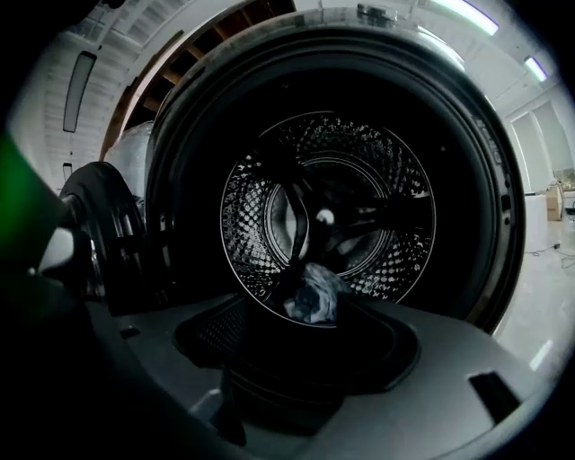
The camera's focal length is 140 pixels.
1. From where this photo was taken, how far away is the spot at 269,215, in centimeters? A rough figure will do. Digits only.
58
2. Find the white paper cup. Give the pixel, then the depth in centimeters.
not found
